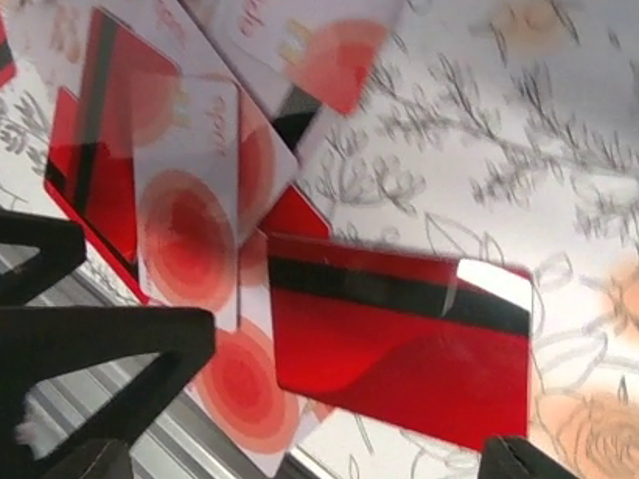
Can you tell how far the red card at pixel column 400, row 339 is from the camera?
Around 0.191 m.
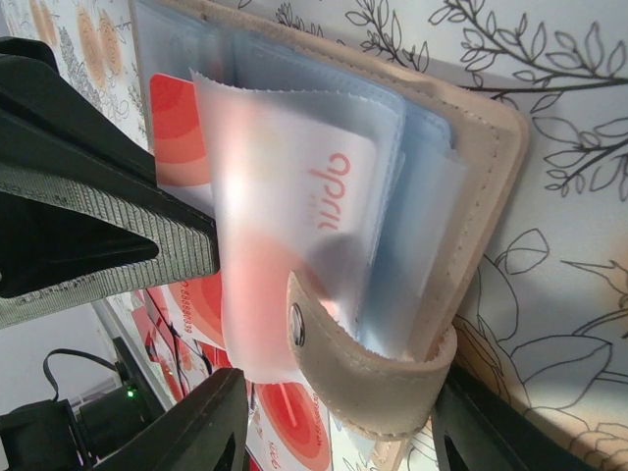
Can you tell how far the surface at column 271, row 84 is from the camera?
Around 0.108 m.
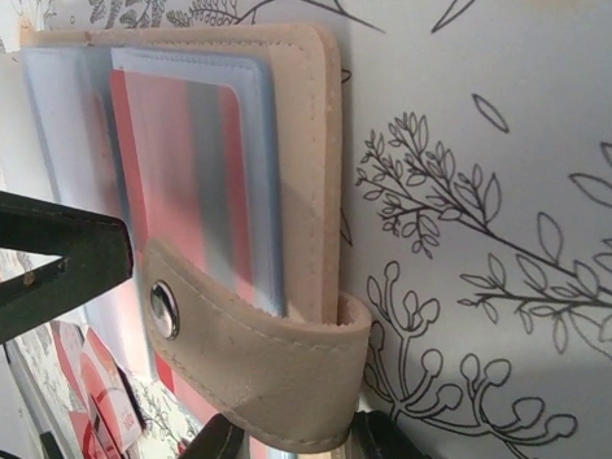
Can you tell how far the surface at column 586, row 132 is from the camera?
Around 0.054 m.
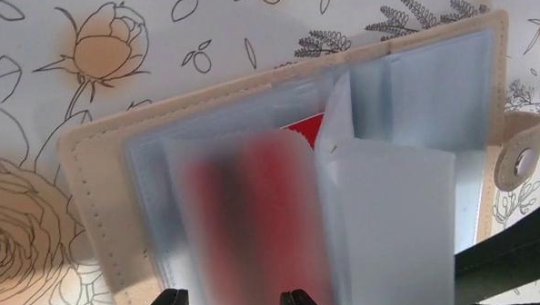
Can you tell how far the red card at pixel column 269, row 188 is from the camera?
Around 0.112 m.
